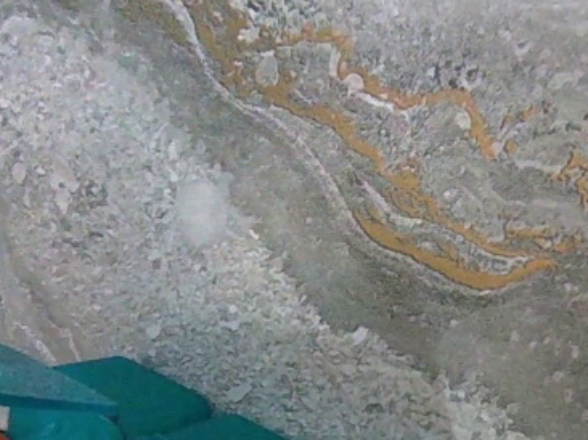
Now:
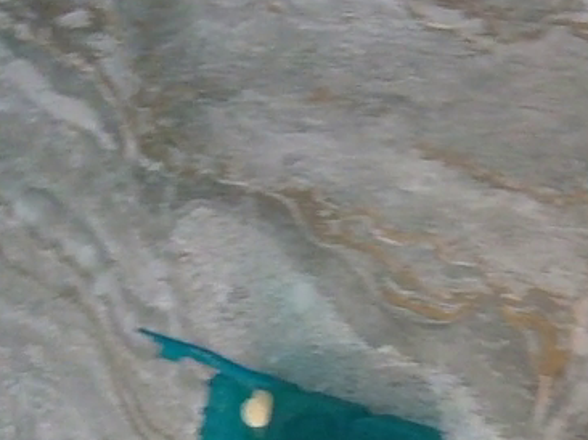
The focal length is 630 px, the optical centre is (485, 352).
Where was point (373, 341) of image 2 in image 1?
[337, 316]
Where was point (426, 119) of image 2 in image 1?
out of view
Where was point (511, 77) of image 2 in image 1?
out of view
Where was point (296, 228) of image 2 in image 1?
[191, 67]
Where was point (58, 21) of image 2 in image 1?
out of view
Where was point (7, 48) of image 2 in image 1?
out of view
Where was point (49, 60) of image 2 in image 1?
out of view
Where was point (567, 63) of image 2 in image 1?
out of view
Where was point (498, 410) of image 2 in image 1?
out of view
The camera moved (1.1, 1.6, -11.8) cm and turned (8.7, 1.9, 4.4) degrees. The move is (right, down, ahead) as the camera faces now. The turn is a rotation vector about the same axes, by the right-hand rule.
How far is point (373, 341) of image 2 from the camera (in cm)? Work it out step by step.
Match in image 1: (337, 316)
Lens distortion: small
Without the rotation = (337, 316) rotated by (-8.7, -1.9, -4.4) degrees = (315, 424)
Parallax in y = 424 - 341 = 83 px
Pixels from centre = 424 - 352 = 72 px
Depth = (focal length * move down - pixels from centre * move ahead) / parallax = (630 * 1.6 - 72 * (-11.8)) / 83 = (1008 - (-849.6)) / 83 = 1857.6 / 83 = 22.4 cm
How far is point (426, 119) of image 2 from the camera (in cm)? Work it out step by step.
Match in image 1: out of view, so can't triangulate
Estimated depth ≈ 21.8 cm
